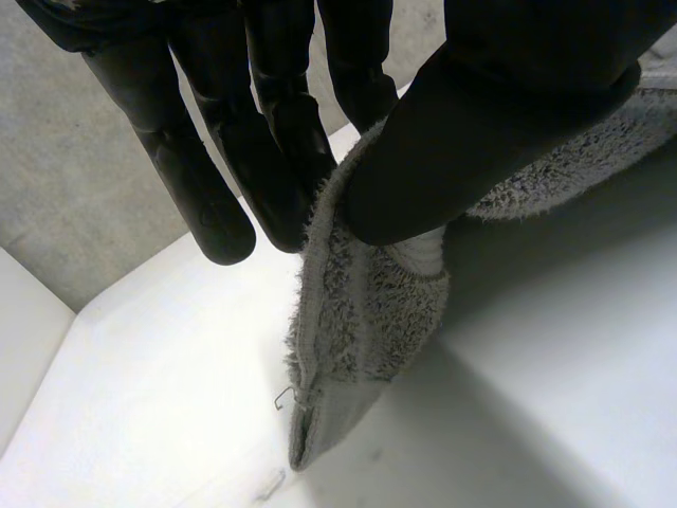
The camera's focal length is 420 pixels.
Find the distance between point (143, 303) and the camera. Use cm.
~51.8 cm
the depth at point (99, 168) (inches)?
~24.5 in
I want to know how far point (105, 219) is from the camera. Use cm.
~64.7 cm
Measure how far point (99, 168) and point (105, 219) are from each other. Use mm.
~79 mm
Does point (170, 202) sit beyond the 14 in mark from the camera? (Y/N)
Y
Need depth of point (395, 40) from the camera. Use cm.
~70.9 cm
